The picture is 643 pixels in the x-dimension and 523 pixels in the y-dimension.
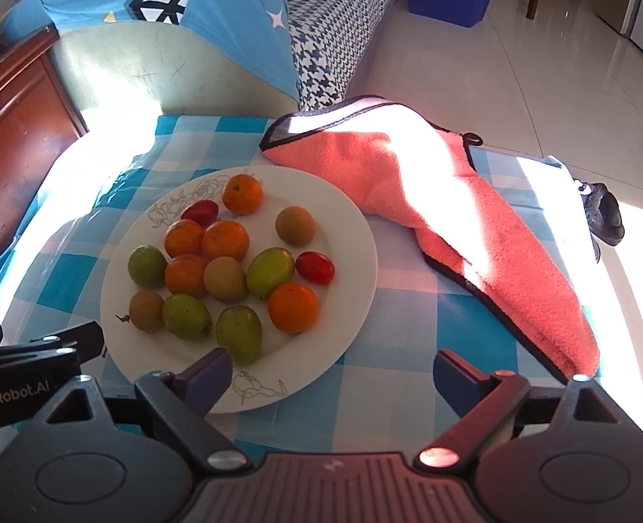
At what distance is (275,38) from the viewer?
305mm

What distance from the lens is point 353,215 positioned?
0.258 m

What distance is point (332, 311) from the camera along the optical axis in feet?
0.716

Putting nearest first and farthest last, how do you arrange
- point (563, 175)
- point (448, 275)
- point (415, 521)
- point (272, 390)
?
point (415, 521) < point (272, 390) < point (448, 275) < point (563, 175)

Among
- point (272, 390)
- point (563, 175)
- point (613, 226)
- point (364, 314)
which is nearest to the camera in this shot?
point (272, 390)

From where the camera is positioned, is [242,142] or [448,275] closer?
[448,275]

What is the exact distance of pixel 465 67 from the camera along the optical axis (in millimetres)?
1057

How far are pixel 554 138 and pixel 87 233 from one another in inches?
42.78

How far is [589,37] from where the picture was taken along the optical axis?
4.627 ft

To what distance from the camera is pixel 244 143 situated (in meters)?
0.350

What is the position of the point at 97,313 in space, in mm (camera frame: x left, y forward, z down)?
(178, 244, 40)

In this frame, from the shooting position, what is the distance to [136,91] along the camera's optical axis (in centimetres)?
36.6

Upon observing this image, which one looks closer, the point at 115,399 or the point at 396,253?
the point at 115,399

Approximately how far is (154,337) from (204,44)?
285 millimetres

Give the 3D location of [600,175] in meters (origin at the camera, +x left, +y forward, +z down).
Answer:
(-0.760, 0.747, -0.242)

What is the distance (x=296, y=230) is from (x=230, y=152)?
0.498 feet

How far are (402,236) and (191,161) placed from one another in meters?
0.227

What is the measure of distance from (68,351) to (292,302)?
125mm

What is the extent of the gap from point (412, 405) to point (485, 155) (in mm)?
244

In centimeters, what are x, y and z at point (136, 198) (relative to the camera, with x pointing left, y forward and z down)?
(18.2, 31.8, -6.3)

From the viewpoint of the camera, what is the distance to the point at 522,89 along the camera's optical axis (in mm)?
975

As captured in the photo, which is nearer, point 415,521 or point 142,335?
point 415,521

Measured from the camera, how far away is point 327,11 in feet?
1.646
